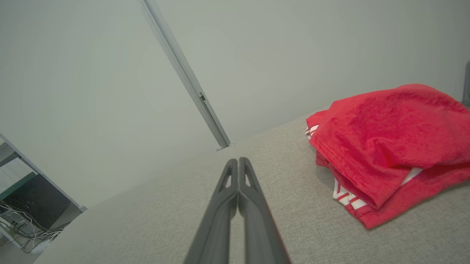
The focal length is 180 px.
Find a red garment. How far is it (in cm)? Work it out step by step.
Pixel: (385, 146)
Edge pixels: (369, 92), (424, 200)
Apparent size = √((424 - 369)² + (200 - 92)²) = 121 px
Physical size ≈ 14.9 cm
Depth = focal length × physical size / apparent size = 180 × 14.9 / 121 = 22.2 cm
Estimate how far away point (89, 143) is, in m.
0.902
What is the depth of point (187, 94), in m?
0.773
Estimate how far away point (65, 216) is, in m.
1.790
